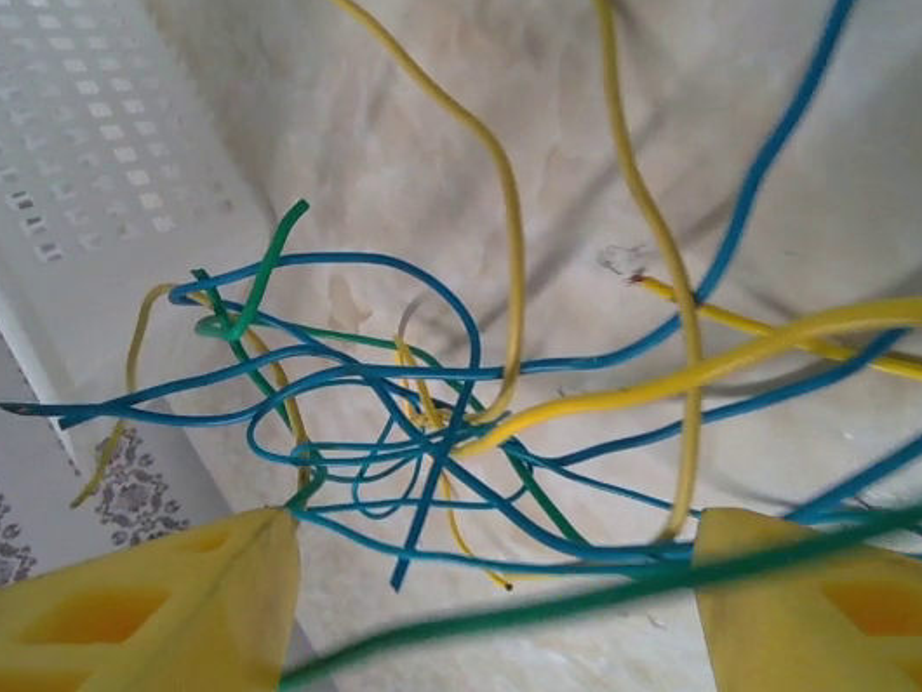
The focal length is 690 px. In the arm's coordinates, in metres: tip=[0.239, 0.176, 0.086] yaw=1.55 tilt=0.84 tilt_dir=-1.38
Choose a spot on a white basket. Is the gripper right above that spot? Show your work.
White basket: pixel (87, 183)
Going straight down, the gripper lands at: (778, 309)
Gap right in the picture: about -0.224 m
Gap up in the picture: about -0.029 m, ignoring height (the point only appears above the landing spot because of the viewpoint)
Picture right, in the arm's axes = (cos(yaw), sin(yaw)) = (cos(1.55), sin(1.55)) = (0.021, 1.000)
Picture up, in the arm's axes = (-sin(yaw), cos(yaw)) = (-1.000, 0.021)
Move = gap right * picture right + gap up * picture up = -0.224 * (0.021, 1.000) + (-0.029) * (-1.000, 0.021) = (0.024, -0.225) m
Goal = tip + move = (0.239, 0.176) + (0.024, -0.225) = (0.263, -0.049) m
Distance to move = sqrt(0.024^2 + (-0.225)^2) = 0.226 m
Lined up (within 0.02 m)? 0.226 >= 0.02, so no
